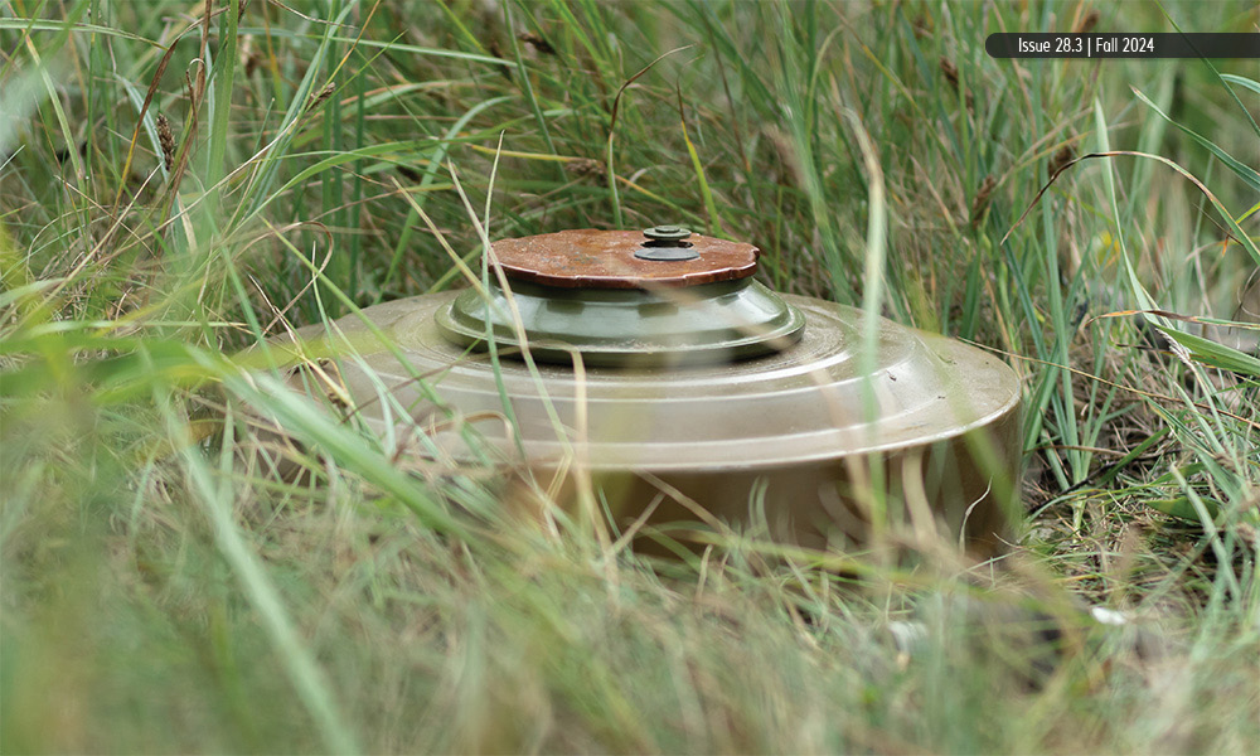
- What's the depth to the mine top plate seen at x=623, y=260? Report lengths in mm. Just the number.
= 703
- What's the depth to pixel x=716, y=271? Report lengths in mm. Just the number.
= 685
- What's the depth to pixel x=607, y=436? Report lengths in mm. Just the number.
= 620
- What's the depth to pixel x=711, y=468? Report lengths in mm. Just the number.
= 604
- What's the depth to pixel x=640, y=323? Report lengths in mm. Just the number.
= 669
